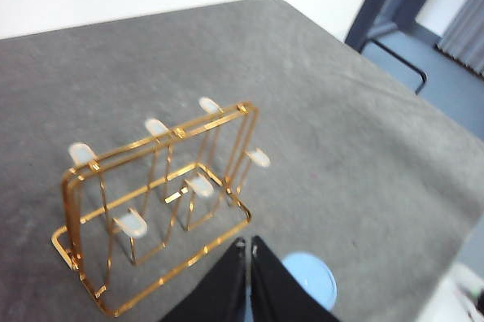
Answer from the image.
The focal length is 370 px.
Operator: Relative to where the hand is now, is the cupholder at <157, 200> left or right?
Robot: Left.
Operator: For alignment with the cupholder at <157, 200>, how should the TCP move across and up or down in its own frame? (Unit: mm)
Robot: Left 131 millimeters; down 167 millimeters.
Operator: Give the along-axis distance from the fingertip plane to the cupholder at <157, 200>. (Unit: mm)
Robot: 367 millimeters.
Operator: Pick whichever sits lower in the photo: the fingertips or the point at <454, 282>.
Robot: The point at <454, 282>.
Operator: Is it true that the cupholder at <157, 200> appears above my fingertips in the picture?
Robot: Yes.
